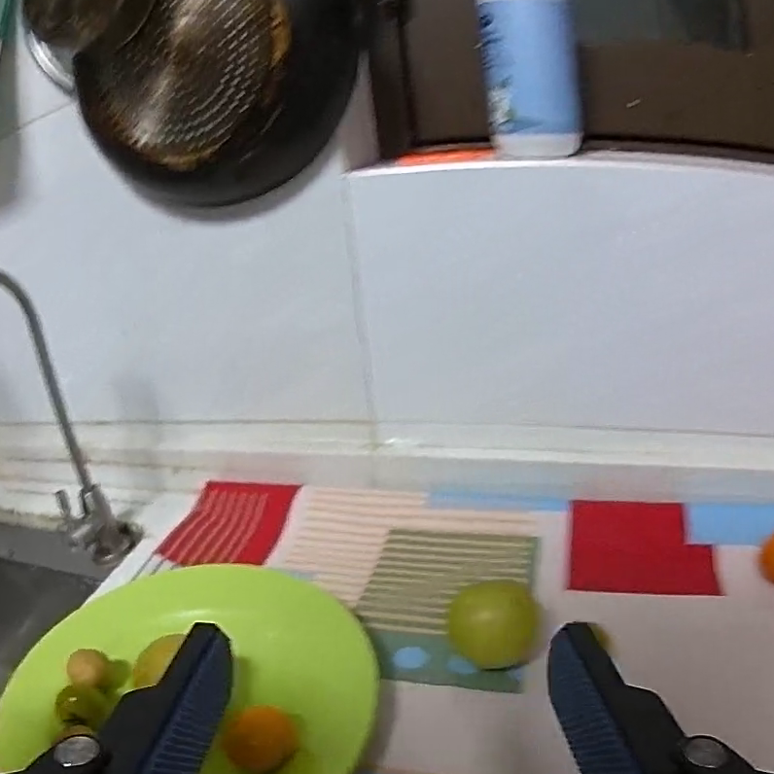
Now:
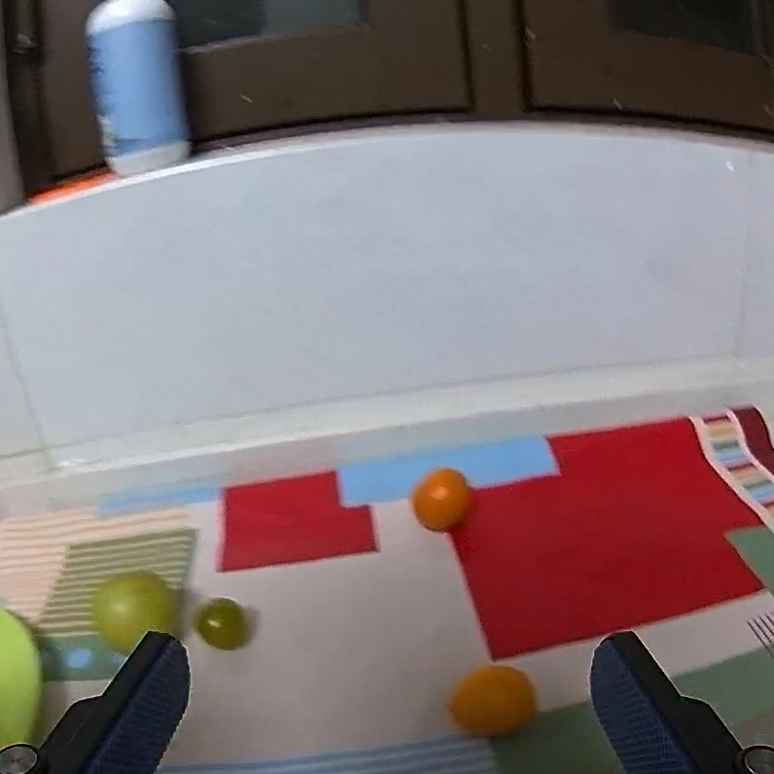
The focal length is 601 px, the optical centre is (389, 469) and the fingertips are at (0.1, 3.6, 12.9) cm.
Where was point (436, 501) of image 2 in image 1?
out of view
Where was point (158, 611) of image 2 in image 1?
[528, 625]
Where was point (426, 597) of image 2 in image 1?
[771, 651]
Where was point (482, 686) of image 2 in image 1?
out of view
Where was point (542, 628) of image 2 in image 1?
out of view
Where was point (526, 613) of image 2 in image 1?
out of view
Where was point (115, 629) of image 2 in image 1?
[475, 636]
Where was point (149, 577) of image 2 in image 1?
[522, 587]
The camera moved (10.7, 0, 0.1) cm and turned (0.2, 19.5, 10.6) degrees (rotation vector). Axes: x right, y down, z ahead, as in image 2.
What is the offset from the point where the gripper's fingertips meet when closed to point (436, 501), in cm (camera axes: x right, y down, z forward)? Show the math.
Same point in image 1: out of view, so can't triangulate
Depth ≈ 38.0 cm
Right of the camera = (x - centre x) * depth / focal length = (436 - 389) * 38.0 / 601 = 3.0 cm
Down from the camera = (y - centre y) * depth / focal length = (501 - 469) * 38.0 / 601 = 2.0 cm
Offset = (right, down, depth) - fingertips = (3.0, 2.0, 38.0) - (0.1, 3.6, 12.9) = (2.9, -1.6, 25.1) cm
Between the fingers? no
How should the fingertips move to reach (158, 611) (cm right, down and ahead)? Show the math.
Same point in image 1: (528, 625)
Lens distortion: too large to triangulate
Depth ≈ 30.3 cm
Right of the camera ≈ -12.6 cm
Down from the camera ≈ 7.7 cm
Offset = (right, down, depth) - fingertips = (-12.6, 7.7, 30.3) - (0.1, 3.6, 12.9) = (-12.7, 4.1, 17.4) cm
Between the fingers? no
